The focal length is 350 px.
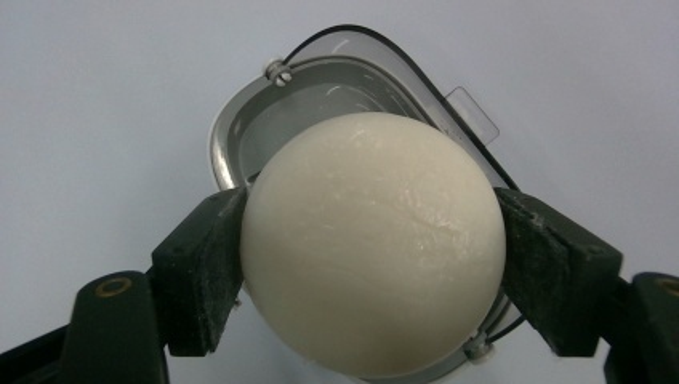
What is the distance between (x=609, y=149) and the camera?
0.166m

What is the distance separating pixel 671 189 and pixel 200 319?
0.673ft

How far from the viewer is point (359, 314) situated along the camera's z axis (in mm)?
73

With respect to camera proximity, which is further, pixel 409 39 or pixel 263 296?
pixel 409 39

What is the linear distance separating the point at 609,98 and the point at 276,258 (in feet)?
0.604

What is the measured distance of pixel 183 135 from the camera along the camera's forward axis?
7.40 inches

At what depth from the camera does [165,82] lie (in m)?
0.195

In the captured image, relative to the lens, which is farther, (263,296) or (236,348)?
(236,348)

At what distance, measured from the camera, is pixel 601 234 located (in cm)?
16.0

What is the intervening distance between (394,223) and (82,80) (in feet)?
0.714

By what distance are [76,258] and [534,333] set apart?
22.9 cm

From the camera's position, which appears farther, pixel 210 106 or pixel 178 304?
pixel 210 106

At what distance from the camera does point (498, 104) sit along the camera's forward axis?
17.5 cm

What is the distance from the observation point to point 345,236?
2.90 inches

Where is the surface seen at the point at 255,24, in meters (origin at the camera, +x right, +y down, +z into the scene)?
(-0.047, -0.094, 0.196)

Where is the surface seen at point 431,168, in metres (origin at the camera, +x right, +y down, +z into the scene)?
(0.020, -0.005, 0.077)

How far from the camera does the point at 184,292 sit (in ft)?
0.215

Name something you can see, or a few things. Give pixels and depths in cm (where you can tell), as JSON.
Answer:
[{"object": "small white container", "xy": [233, 144]}, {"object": "smooth cream-white ball", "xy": [372, 240], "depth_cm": 7.3}, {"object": "clear hinged lid", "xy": [471, 116]}]
